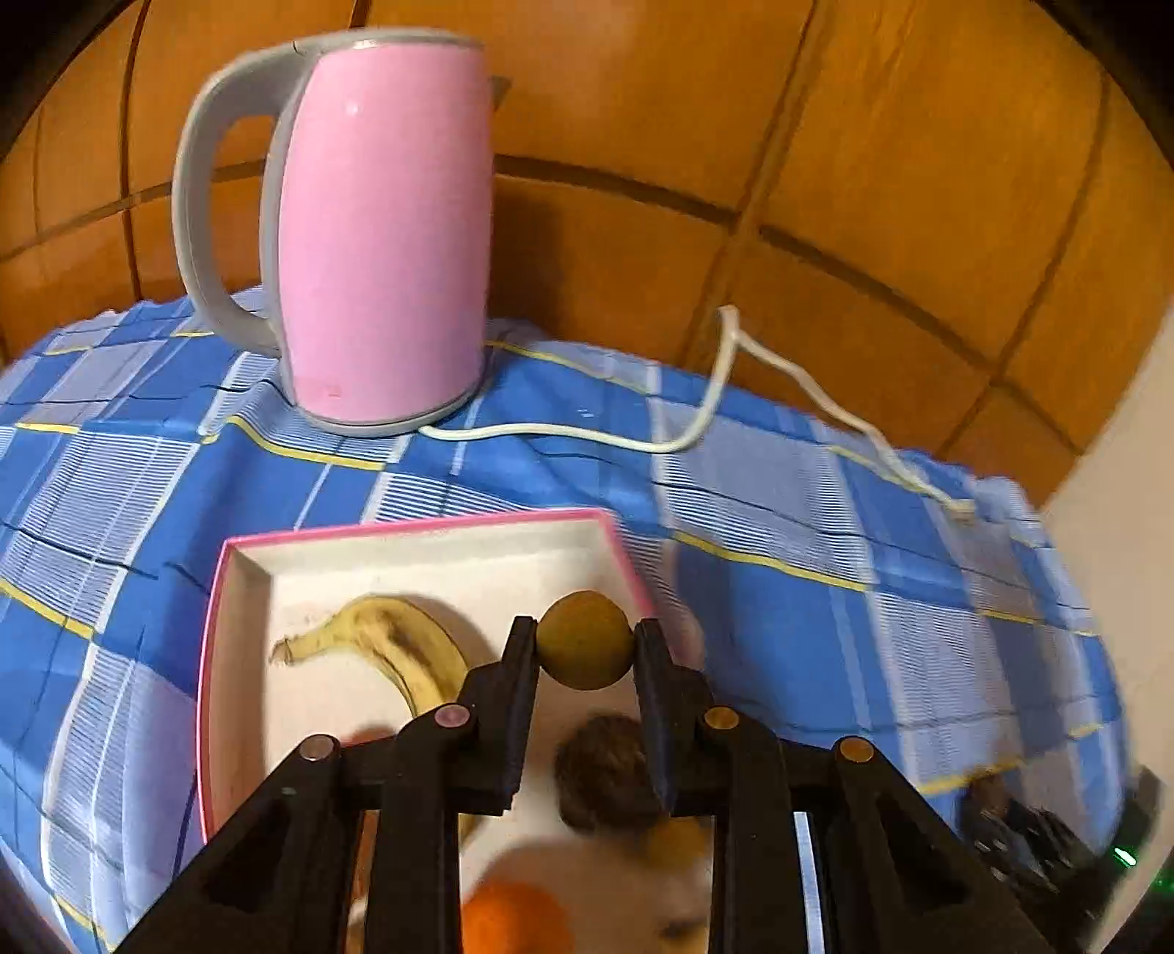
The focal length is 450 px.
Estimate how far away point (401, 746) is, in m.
0.067
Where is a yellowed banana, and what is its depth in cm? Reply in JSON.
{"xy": [393, 634], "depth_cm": 15.9}
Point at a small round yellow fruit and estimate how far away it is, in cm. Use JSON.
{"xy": [585, 637], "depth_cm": 10.4}
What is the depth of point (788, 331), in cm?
39.1
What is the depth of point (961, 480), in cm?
46.4
